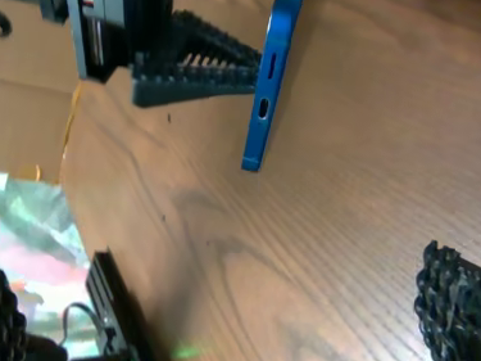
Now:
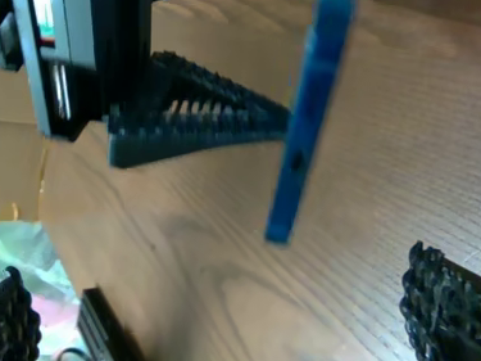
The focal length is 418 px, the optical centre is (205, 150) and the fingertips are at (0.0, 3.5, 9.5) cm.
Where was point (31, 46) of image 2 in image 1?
[74, 2]
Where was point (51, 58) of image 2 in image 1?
[90, 15]
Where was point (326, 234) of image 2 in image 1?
[325, 219]
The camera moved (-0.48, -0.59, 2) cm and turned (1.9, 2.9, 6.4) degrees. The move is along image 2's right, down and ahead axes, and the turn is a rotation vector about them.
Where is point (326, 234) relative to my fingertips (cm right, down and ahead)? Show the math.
In image 1: (325, 219)
Lens distortion: small
With the camera's turn undone = (325, 219) rotated by (-1.9, -2.9, -6.4) degrees = (311, 220)
Parallax in x = 311 − 326 = -15 px
Pixels from centre = 311 − 205 = 106 px
Depth = (focal length × move right − pixels from centre × move ahead) / parallax = (418 × (-0.48) − 106 × 2) / (-15) = (-200.64 − 212) / (-15) = -412.64 / (-15) = 27.5 cm
Right of the camera = (x − centre x) × depth / focal length = (326 − 205) × 27.5 / 418 = 8.0 cm
Down from the camera = (y − centre y) × depth / focal length = (234 − 150) × 27.5 / 418 = 5.5 cm
Offset = (right, down, depth) − fingertips = (8.0, 5.5, 27.5) − (0.0, 3.5, 9.5) = (8.0, 2.0, 18.0) cm
Would closing now pinch that exact spot? no
